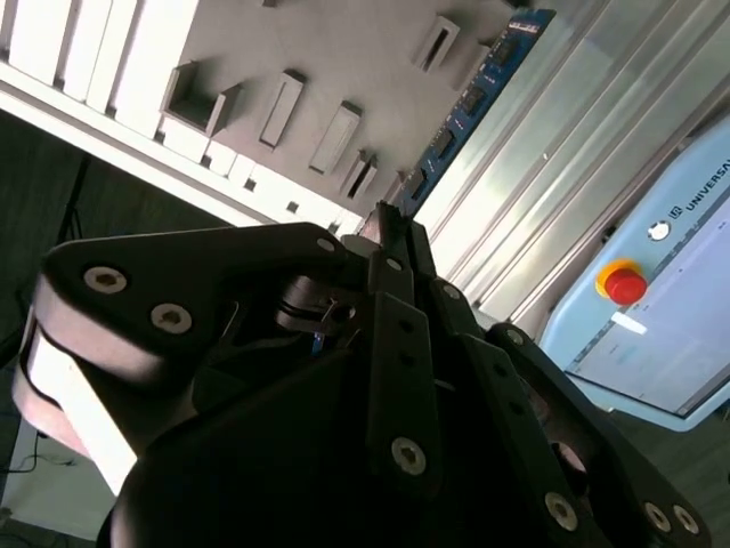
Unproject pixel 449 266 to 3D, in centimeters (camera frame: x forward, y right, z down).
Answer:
(41.7, 8.0, -0.3)

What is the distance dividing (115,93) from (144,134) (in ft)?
0.114

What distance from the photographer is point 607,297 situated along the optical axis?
383 millimetres

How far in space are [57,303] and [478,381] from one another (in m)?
0.076

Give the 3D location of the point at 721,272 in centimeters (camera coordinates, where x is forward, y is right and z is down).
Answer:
(38.5, 30.9, 0.2)

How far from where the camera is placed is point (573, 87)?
0.339 metres

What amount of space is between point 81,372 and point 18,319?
178.4 cm

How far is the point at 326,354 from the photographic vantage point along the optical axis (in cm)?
8.9

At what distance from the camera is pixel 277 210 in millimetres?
391

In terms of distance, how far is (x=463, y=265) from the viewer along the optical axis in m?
0.416

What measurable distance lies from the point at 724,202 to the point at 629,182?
0.226 feet

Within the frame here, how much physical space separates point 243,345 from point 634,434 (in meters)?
1.986

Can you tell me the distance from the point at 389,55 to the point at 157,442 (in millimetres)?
321

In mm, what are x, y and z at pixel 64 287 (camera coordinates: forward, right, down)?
(69, -46, 3)

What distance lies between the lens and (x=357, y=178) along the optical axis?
0.357 metres

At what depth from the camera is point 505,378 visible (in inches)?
3.74

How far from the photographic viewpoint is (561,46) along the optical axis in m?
0.326

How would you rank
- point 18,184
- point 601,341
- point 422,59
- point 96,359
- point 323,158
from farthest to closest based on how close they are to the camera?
point 18,184 > point 601,341 > point 323,158 > point 422,59 > point 96,359

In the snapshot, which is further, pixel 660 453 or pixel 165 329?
pixel 660 453

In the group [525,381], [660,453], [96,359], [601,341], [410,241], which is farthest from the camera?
[660,453]

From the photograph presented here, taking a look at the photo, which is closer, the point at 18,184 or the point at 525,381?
the point at 525,381

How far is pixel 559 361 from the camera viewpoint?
422 mm
